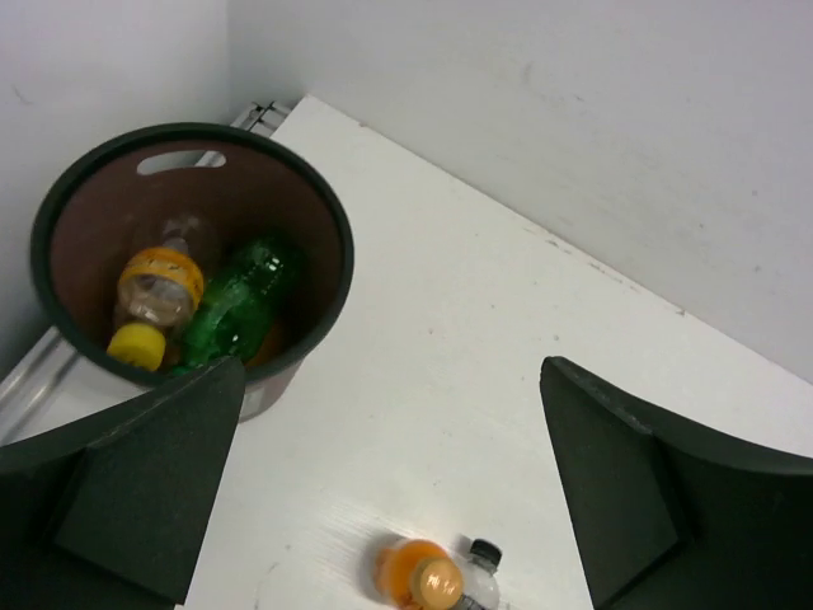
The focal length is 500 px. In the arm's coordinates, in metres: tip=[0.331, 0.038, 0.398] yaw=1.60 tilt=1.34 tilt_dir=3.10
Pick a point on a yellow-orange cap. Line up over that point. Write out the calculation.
Yellow-orange cap: at (436, 585)
Spot straight below the gripper: (284, 494)
Error right in the image ≈ 0.117 m
Error up in the image ≈ -0.076 m
Image right, in the arm's axes = (cos(yaw), sin(yaw)) = (cos(1.60), sin(1.60)) = (-0.029, 1.000)
Image up, in the arm's axes = (-sin(yaw), cos(yaw)) = (-1.000, -0.029)
Move = error right · image right + error up · image up = 0.117 · (-0.029, 1.000) + (-0.076) · (-1.000, -0.029) = (0.073, 0.119) m
Target = tip + move = (0.331, 0.038) + (0.073, 0.119) = (0.404, 0.157) m
Length of the move = √(0.073² + 0.119²) = 0.140 m
Lined up before the move (within 0.02 m)? 0.140 ≥ 0.02, so no
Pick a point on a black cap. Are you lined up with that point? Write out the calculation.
Black cap: at (484, 549)
Spot straight below the gripper: (284, 494)
Error right in the image ≈ 0.200 m
Error up in the image ≈ -0.051 m
Image right, in the arm's axes = (cos(yaw), sin(yaw)) = (cos(1.60), sin(1.60)) = (-0.029, 1.000)
Image up, in the arm's axes = (-sin(yaw), cos(yaw)) = (-1.000, -0.029)
Move = error right · image right + error up · image up = 0.200 · (-0.029, 1.000) + (-0.051) · (-1.000, -0.029) = (0.045, 0.201) m
Target = tip + move = (0.331, 0.038) + (0.045, 0.201) = (0.376, 0.239) m
Length of the move = √(0.045² + 0.201²) = 0.206 m
Lined up (within 0.02 m)? 0.206 ≥ 0.02, so no
